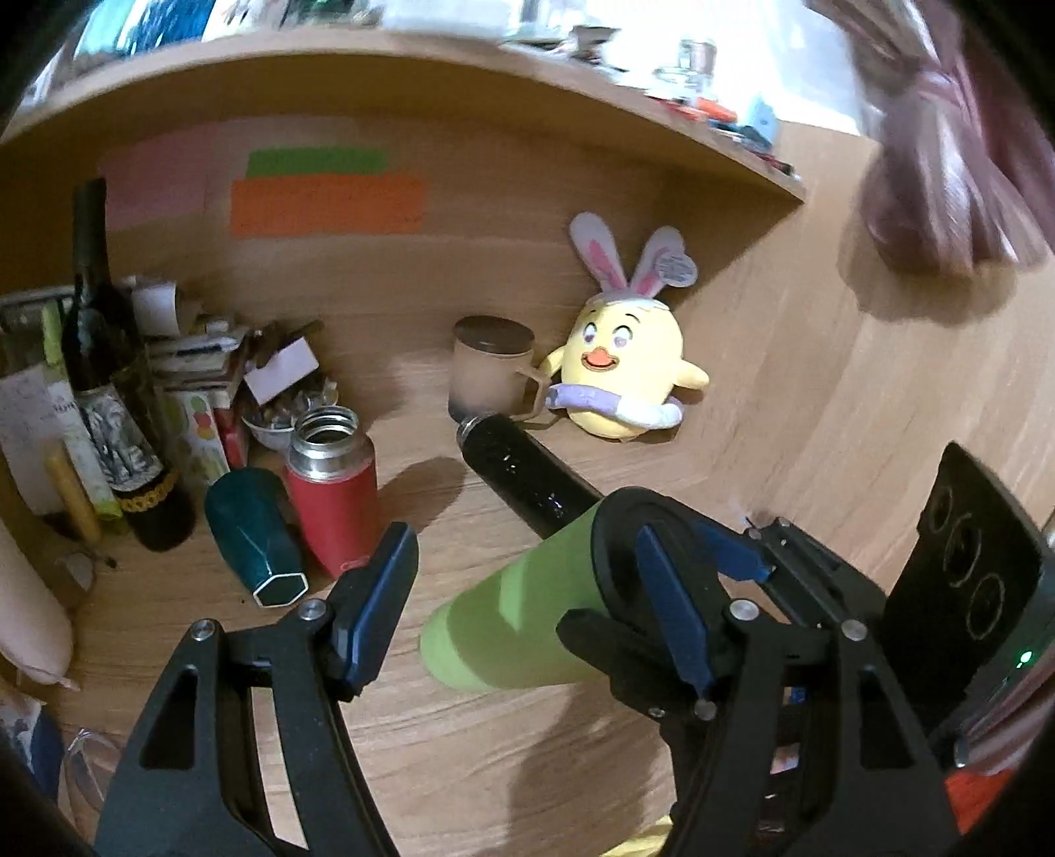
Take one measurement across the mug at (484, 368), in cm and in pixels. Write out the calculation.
Real size: about 9.4 cm
Endpoints: (451, 368), (535, 368)
Size in the image = 535 - 451 = 84 px
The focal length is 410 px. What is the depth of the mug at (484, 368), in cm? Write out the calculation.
Distance = focal length * real size / size in the image = 410 * 9.4 / 84 = 45.9 cm
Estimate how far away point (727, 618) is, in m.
0.072
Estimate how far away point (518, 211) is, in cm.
41.9
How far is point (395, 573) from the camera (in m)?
0.096
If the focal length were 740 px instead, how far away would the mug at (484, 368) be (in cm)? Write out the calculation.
Distance = focal length * real size / size in the image = 740 * 9.4 / 84 = 82.8 cm
